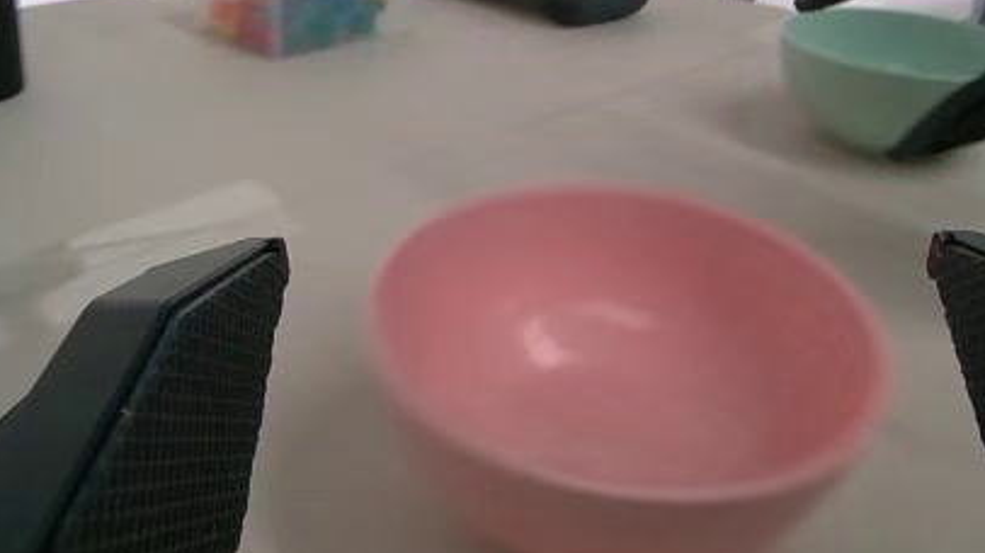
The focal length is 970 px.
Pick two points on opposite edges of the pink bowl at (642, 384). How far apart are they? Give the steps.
Actual size ≈ 12.1 cm
Opposite edges: (384, 384), (886, 384)
Size in the image = 886 - 384 = 502 px
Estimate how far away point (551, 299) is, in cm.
32.1
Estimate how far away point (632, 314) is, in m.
0.32
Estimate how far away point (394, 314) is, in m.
0.27
